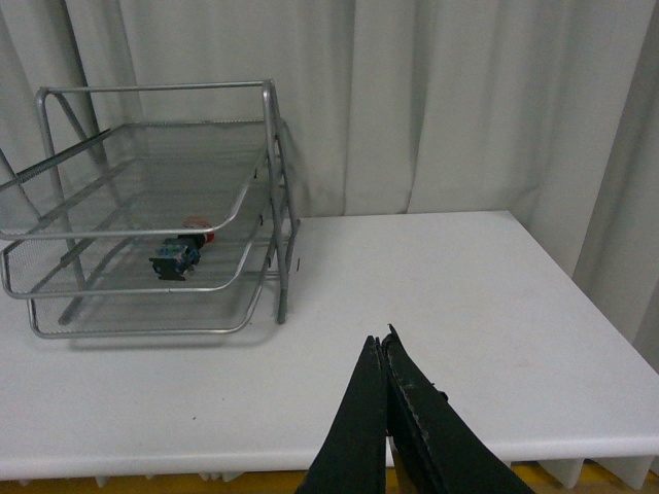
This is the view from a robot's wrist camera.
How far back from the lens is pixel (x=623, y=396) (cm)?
Approximately 40.5 centimeters.
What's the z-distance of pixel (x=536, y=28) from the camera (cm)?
It's 58.1 centimeters away.
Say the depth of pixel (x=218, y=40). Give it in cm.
It's roughly 58.2 centimeters from the lens.
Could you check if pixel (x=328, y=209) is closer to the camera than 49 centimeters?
No.
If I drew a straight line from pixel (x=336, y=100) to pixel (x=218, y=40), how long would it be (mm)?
191 millimeters
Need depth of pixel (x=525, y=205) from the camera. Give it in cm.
Its depth is about 75.5 centimeters.
